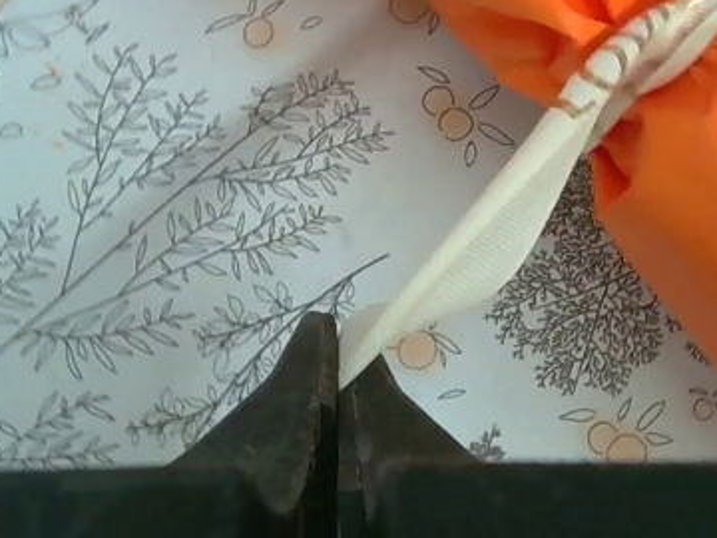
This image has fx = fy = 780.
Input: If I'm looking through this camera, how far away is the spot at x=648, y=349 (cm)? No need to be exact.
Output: I'd say 21 centimetres.
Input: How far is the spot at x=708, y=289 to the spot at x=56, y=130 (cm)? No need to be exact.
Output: About 16 centimetres, straight-line.
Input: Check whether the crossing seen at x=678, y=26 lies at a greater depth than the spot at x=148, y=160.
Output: no
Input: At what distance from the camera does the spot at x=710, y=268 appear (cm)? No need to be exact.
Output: The camera is 14 centimetres from the spot at x=710, y=268.
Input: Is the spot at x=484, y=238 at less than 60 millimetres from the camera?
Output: no
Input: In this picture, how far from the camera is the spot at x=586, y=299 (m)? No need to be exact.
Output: 0.21 metres or so.
